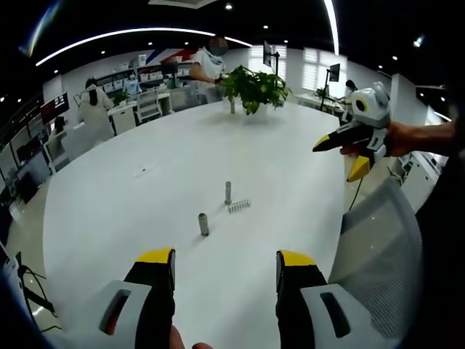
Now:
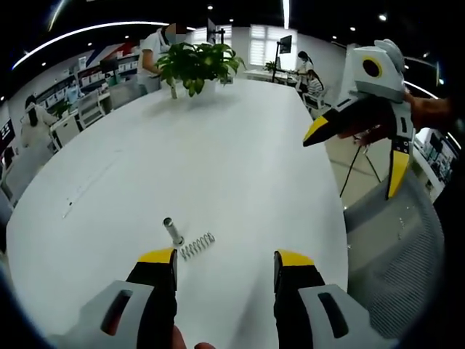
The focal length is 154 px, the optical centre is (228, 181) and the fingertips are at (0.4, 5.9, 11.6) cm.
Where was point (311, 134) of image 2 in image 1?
[317, 145]
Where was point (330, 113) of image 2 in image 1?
[333, 133]
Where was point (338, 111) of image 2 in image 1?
[337, 133]
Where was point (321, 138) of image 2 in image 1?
[323, 148]
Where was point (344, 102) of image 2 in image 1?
[344, 127]
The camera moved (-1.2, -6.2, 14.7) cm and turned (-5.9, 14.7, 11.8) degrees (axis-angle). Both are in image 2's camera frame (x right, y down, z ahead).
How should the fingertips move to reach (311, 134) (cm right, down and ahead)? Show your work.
Match in image 1: (317, 145)
Lens distortion: too large to triangulate
Depth by eye ≈ 16.5 cm
Right of the camera ≈ 10.3 cm
Down from the camera ≈ -5.8 cm
Offset = (right, down, depth) - fingertips = (10.3, -5.8, 16.5) - (0.4, 5.9, 11.6) = (9.9, -11.7, 4.9) cm
Would closing now pinch that exact spot? no
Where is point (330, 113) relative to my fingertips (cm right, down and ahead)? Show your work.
Match in image 1: (333, 133)
Lens distortion: large, but it has little effect on this depth
Corrected for the turn = (333, 133) rotated by (5.9, -14.7, -11.8) degrees = (274, 107)
Shift in x = 274 - 330 = -56 px
Pixels from centre = 274 - 228 = 46 px
Depth = (focal length · move right - pixels from centre · move ahead) / shift = (154 · (-1.2) - 46 · 14.7) / (-56) = (-184.8 - 676.2) / (-56) = -861 / (-56) = 15.4 cm
Right of the camera ≈ 13.4 cm
Down from the camera ≈ -9.0 cm
Offset = (right, down, depth) - fingertips = (13.4, -9.0, 15.4) - (0.4, 5.9, 11.6) = (13.0, -14.9, 3.8) cm
Would closing now pinch that exact spot? no
